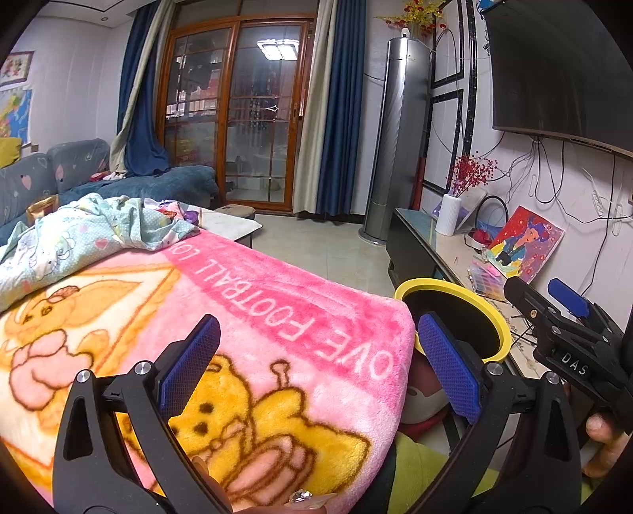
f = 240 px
Report the depth value at the pink blanket at column 277, row 316. Reply in plain English.
The camera is 316 mm from the pink blanket at column 277, row 316.
How far are the pink blanket at column 277, row 316 and point column 266, row 112 from each other? Reply in plain English.
That's roughly 2430 mm.
Is point column 402, row 400 nearer the camera than point column 493, row 97, or is it the reverse? Reply in plain English.
Point column 402, row 400, I think.
How far away from the viewer does point column 175, row 157 sit? Reply in plain English.
Around 2313 mm.
From where this photo was taken, how far away is point column 146, row 276? Reply in plain English.
Close to 347 mm.
